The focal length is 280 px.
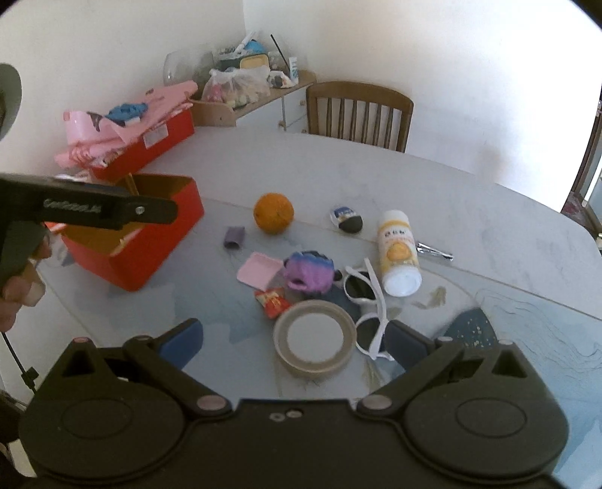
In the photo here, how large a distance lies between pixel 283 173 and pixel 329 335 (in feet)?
1.117

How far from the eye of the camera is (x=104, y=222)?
0.436 feet

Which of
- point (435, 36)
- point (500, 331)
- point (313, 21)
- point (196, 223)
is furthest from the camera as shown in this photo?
point (313, 21)

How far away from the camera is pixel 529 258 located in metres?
0.323

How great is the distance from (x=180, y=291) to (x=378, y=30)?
1.149 metres

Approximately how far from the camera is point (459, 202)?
421 mm

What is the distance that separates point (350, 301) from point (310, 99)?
3.401ft

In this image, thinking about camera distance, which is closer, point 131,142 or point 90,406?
point 90,406

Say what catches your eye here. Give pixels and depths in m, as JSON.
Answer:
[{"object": "tape roll", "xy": [314, 338], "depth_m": 0.250}, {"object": "wooden chair", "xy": [359, 112], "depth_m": 1.054}]

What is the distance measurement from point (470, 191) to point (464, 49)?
77.1 cm

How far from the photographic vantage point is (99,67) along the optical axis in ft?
1.642

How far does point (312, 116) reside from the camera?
1.110 metres

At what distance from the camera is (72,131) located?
1.420 ft

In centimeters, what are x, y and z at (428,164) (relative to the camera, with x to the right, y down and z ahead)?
(27.3, -19.2, 51.2)

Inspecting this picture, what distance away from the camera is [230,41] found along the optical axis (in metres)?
0.935

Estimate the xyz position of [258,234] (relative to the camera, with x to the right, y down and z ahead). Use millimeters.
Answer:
(-53, -31, 385)

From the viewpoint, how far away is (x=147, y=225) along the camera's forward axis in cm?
31.6
